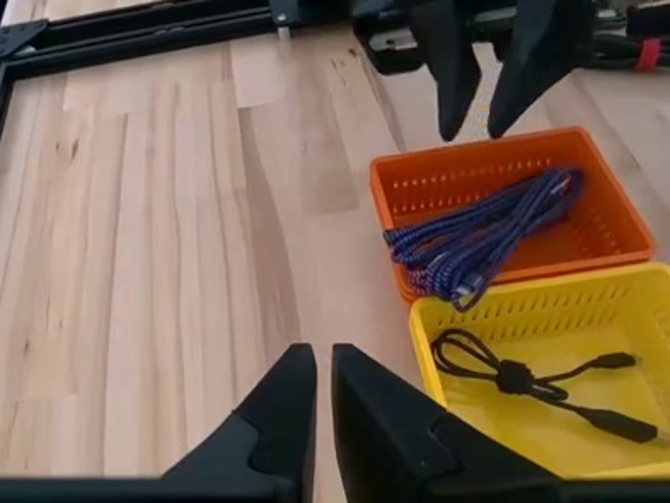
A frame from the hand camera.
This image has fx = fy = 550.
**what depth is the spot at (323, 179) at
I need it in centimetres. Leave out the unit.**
48.8

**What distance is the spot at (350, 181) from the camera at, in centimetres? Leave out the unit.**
48.5

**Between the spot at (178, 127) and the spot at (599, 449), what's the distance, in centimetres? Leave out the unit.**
44.0

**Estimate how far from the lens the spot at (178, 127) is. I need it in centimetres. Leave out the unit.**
53.7

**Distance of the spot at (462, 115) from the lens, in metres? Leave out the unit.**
0.317

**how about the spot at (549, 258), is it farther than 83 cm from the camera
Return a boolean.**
false

